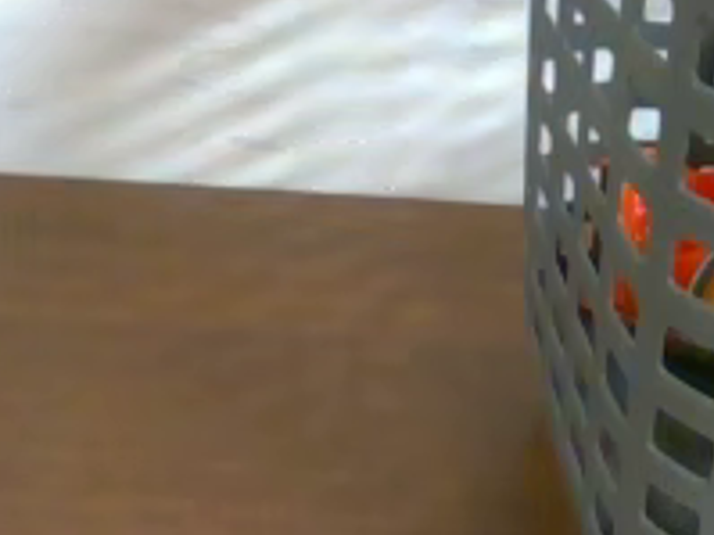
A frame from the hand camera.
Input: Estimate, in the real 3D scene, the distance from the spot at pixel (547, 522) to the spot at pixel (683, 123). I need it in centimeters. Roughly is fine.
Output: 19 cm
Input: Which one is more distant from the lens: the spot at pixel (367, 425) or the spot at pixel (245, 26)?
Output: the spot at pixel (245, 26)
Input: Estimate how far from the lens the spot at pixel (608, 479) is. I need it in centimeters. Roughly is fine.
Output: 32 cm
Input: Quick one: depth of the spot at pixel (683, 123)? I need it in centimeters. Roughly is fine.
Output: 24 cm
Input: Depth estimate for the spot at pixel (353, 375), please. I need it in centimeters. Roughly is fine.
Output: 47 cm
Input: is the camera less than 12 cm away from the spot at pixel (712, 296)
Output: no
